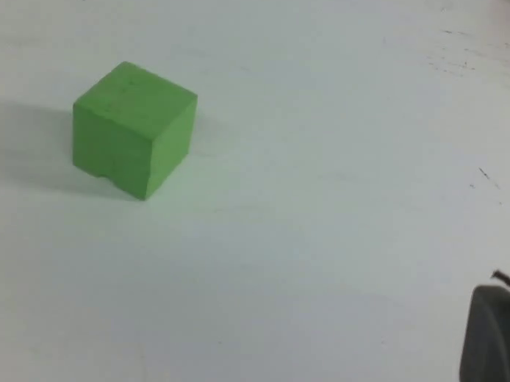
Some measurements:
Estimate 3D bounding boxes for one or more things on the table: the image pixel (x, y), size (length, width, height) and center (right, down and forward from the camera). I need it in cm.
- green cube: [134, 127], [3.7, 3.3, 3.4], [-4.7, -2.2, 26.2] cm

